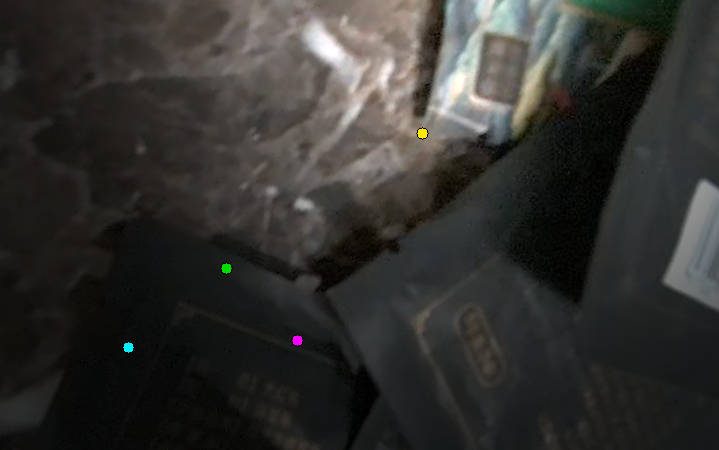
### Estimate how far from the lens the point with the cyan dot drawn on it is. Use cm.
Roughly 8.3 centimetres.

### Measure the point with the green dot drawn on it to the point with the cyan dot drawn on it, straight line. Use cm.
Roughly 1.7 centimetres.

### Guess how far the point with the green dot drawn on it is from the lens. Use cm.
Roughly 8.8 centimetres.

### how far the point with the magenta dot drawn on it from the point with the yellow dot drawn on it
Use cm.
Roughly 3.6 centimetres.

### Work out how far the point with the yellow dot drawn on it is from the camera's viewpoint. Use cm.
Roughly 10.1 centimetres.

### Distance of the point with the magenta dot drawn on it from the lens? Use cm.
Roughly 9.4 centimetres.

